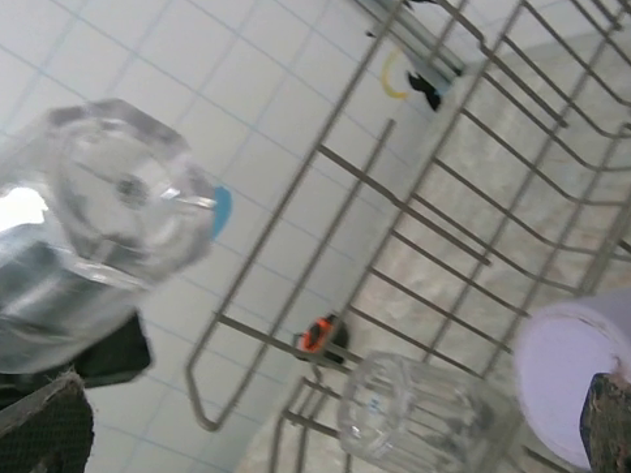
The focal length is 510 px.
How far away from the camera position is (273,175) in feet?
2.298

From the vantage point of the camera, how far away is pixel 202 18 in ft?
2.080

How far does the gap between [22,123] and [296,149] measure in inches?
13.15

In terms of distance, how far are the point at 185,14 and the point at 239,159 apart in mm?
191

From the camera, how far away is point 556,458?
1.104 feet

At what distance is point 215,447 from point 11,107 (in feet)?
1.679

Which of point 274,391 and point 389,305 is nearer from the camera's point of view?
point 389,305

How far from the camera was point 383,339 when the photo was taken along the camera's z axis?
558 mm

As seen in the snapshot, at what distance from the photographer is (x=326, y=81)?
27.90 inches

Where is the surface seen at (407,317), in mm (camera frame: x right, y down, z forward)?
(98, 86, 546)

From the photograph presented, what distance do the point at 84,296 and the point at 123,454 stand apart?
611 mm

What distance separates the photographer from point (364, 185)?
75.6cm

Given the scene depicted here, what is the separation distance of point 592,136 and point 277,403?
1.634 ft

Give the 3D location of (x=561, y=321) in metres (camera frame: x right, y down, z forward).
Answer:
(0.096, 0.033, 0.199)

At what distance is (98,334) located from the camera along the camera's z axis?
0.620 ft

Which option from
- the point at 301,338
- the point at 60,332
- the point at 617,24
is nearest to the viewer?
the point at 60,332

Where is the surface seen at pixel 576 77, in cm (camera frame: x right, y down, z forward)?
(27.0, -16.4, 51.3)

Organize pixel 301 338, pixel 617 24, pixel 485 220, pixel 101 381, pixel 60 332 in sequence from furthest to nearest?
pixel 301 338 → pixel 485 220 → pixel 617 24 → pixel 101 381 → pixel 60 332

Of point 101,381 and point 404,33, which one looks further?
point 404,33

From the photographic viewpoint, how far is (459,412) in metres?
0.299

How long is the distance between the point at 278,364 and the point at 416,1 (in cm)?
54.1

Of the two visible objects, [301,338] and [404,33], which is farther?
[404,33]

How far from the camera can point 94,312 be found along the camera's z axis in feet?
0.556
